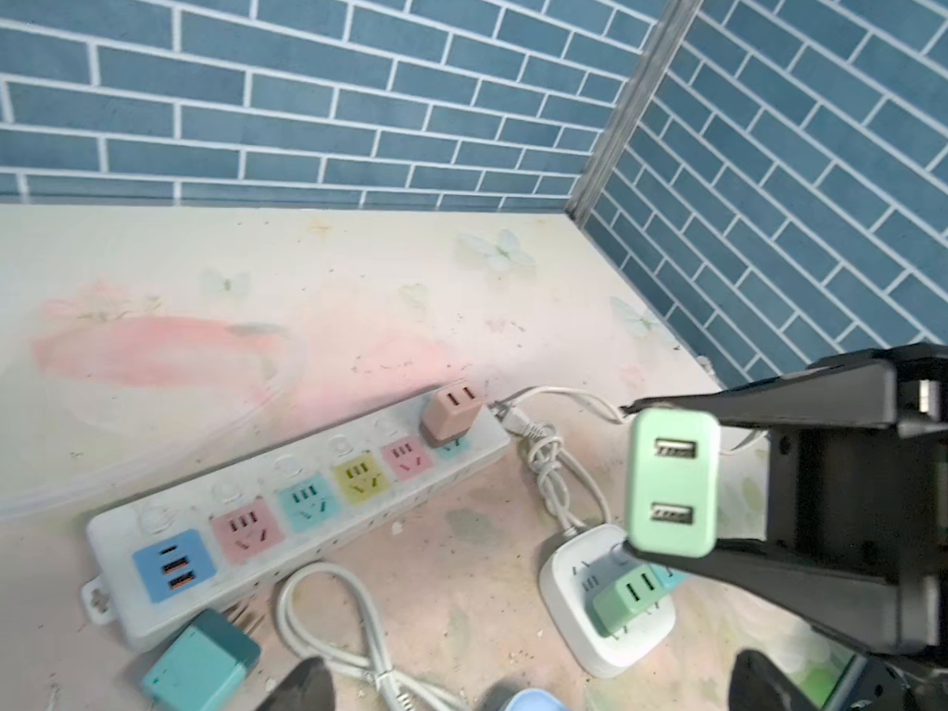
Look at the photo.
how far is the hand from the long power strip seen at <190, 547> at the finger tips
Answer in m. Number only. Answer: 0.314
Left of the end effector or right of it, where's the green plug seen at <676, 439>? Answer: right
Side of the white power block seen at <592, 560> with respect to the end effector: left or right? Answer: right
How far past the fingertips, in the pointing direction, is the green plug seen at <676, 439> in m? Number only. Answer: 0.073
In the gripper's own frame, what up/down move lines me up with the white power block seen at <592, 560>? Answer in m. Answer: down 0.250
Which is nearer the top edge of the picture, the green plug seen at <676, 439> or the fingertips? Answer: the green plug seen at <676, 439>
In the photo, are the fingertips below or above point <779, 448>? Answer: below
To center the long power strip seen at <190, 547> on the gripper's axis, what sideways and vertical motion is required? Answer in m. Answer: left 0.208 / down 0.153
